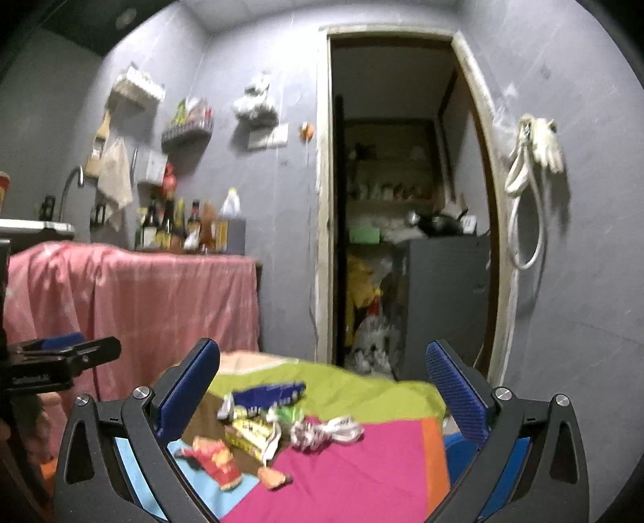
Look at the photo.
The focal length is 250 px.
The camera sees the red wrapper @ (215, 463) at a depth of 17.3 cm.
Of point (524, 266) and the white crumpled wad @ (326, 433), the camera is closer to the white crumpled wad @ (326, 433).
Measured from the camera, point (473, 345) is 107.3 cm away.
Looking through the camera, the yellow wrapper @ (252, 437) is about 24.0 cm away.
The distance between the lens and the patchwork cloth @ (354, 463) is 21.4 cm.
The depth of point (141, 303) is 36.6 cm.
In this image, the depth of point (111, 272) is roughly 29.4 cm.
